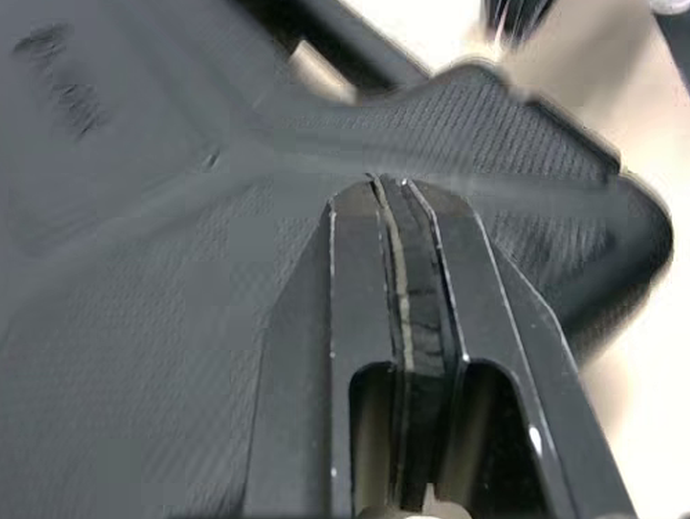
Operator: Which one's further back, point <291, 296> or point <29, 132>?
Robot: point <29, 132>
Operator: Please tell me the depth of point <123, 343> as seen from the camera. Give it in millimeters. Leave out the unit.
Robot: 113
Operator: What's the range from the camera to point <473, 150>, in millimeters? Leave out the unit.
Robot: 122
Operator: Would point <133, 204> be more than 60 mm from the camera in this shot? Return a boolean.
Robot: true
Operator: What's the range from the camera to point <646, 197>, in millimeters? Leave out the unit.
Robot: 119
